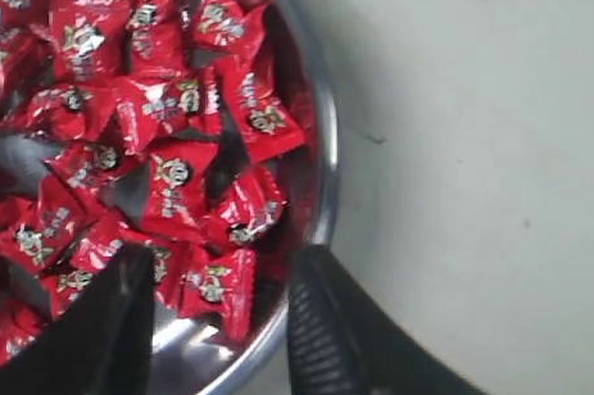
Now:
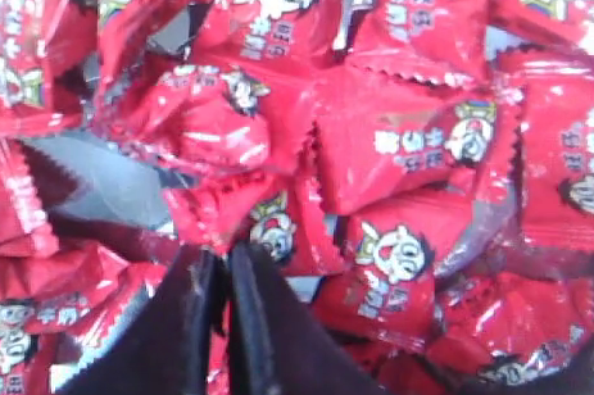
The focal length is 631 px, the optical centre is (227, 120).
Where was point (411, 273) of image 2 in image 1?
[180, 181]
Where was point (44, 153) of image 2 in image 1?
out of view
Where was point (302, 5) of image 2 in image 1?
[93, 48]
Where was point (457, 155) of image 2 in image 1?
[186, 110]
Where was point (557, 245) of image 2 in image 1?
[258, 158]
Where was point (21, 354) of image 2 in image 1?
out of view
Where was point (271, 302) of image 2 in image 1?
on the gripper
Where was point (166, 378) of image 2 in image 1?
on the gripper
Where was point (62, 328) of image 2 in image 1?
out of view
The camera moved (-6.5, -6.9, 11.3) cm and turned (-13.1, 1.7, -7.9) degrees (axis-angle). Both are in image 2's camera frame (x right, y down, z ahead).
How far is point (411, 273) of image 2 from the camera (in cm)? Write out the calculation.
Match in image 1: (180, 181)
Lens distortion: small
With the camera's turn undone = (180, 181) rotated by (13.1, -1.7, 7.9) degrees = (163, 28)
Parallax in x = 163 − 411 = -248 px
Pixels from centre = 163 − 227 = -64 px
Depth = (focal length × move right − pixels from centre × move ahead) ÷ parallax = (631 × (-6.5) − (-64) × 11.3) ÷ (-248) = (-4101.5 − (-723.2)) ÷ (-248) = -3378.3 ÷ (-248) = 13.6 cm
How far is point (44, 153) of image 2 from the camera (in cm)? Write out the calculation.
Match in image 1: out of view, so can't triangulate
Depth ≈ 14.6 cm
